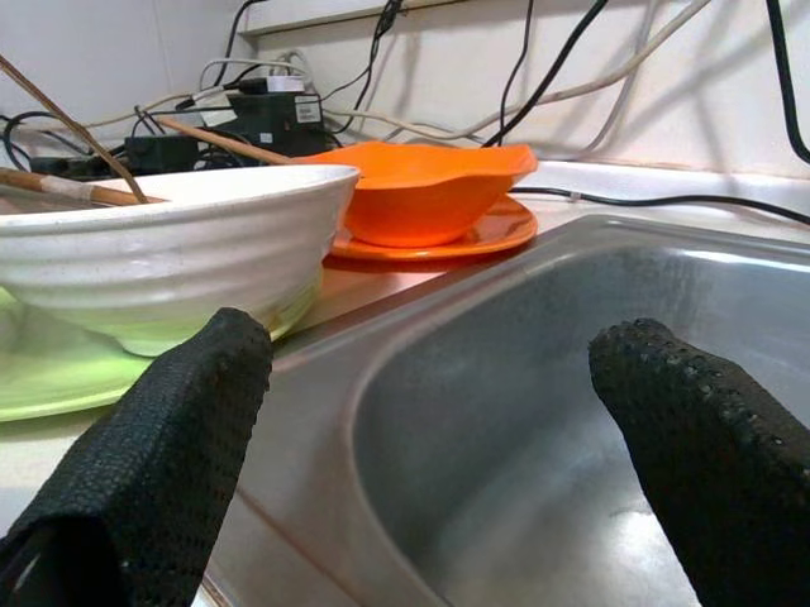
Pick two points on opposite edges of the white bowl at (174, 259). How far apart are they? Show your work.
Physical size ≈ 11.4 cm
Endpoints: (22, 301), (338, 214)
Apparent size = sqrt((338 - 22)^2 + (301 - 214)^2) = 328 px
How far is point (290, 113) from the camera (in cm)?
69.1
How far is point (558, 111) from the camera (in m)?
0.529
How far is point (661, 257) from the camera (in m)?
0.381
